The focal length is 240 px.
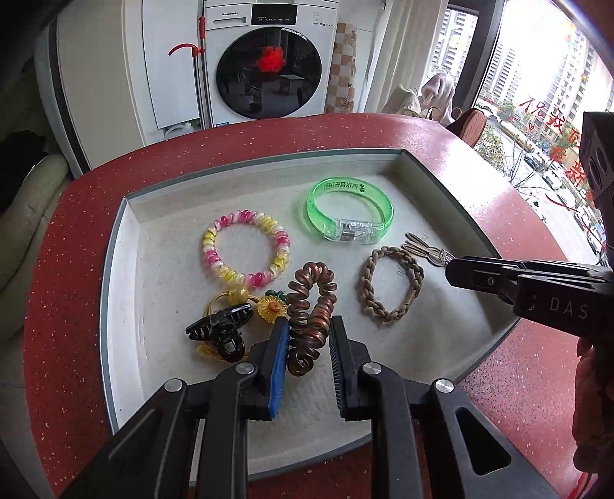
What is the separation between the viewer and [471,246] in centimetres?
17.8

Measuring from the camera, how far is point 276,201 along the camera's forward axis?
7.90 inches

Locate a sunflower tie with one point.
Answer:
(272, 304)

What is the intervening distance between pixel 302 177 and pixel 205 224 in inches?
3.85

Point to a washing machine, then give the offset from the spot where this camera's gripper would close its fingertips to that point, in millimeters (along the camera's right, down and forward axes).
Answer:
(268,61), offset (-180, -910, 616)

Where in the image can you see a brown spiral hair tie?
(311, 303)

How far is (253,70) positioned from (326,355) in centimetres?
111.8

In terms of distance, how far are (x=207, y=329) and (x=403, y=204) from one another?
20.2 centimetres

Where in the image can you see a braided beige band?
[390, 284]

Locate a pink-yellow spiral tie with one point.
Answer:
(245, 247)

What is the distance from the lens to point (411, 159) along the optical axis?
0.222 metres

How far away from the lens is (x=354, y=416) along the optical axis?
6.4cm

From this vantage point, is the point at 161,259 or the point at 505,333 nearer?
the point at 505,333

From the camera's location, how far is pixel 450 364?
5.26 inches

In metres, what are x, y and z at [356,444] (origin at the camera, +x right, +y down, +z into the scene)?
(0.021, 0.080, 0.080)

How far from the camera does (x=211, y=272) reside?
157mm

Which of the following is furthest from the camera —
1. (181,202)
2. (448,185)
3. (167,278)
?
(448,185)

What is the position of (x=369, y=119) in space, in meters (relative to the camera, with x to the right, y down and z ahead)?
(0.105, -0.252, 0.353)

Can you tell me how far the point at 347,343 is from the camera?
0.306 ft

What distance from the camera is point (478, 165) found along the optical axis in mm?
326

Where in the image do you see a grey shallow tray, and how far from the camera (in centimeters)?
(114, 268), 12.3 centimeters

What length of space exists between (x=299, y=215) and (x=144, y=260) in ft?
0.439

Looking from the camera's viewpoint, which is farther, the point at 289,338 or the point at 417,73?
the point at 417,73
